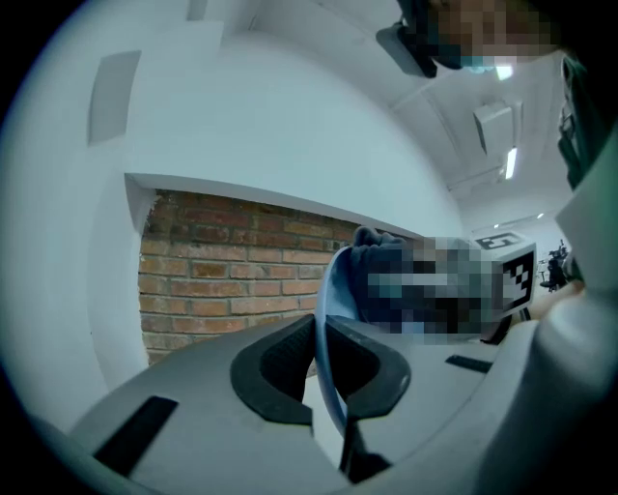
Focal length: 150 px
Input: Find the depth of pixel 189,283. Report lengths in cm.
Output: 35.8
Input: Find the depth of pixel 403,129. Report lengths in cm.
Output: 121.3
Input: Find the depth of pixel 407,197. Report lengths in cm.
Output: 80.9
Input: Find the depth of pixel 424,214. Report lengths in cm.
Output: 95.1
